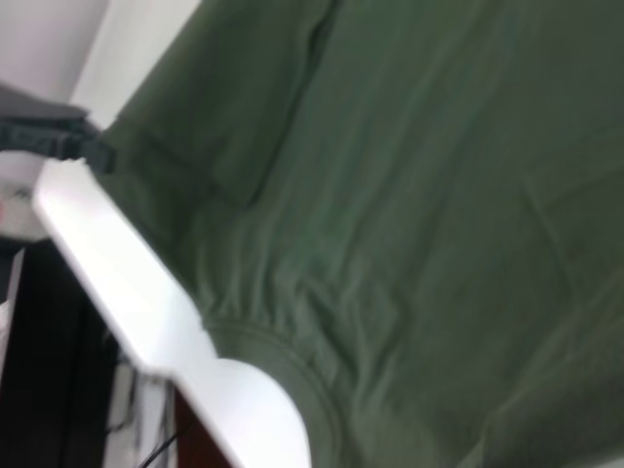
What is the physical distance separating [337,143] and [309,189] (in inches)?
1.39

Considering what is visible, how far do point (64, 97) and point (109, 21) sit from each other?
0.408ft

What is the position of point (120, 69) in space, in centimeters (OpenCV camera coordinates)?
(-22.7, -19.1, 68.3)

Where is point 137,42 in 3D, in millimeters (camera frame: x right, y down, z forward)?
(-201, -216, 664)

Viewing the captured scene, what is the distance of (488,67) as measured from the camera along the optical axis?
1.028 ft

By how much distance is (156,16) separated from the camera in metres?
0.65

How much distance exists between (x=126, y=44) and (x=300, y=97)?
0.36 metres

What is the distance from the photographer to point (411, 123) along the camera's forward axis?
340 mm

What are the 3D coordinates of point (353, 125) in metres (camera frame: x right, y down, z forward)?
(0.023, -0.070, 0.376)

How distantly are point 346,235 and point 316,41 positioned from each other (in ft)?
0.50

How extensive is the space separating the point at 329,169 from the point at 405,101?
0.07 metres

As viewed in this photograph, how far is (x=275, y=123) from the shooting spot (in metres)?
0.42

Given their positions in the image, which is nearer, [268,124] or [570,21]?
[570,21]

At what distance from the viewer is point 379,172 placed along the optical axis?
1.141 ft

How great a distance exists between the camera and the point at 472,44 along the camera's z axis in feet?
1.06

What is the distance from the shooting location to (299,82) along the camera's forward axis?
42.0 cm

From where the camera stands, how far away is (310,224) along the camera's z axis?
0.38 metres

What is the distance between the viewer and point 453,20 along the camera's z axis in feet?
1.11

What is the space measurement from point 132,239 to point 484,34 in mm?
363
